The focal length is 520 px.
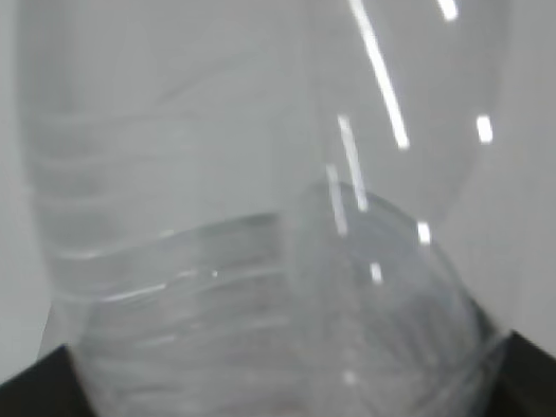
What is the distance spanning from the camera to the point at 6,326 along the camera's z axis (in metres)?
0.42

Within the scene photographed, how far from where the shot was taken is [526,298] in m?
0.32

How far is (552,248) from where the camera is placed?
31.0 cm

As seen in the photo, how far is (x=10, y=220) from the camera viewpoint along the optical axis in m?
0.43

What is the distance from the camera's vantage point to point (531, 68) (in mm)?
312

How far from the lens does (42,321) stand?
468mm

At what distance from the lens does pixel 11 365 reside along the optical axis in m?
0.42

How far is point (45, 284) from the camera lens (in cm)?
47.4
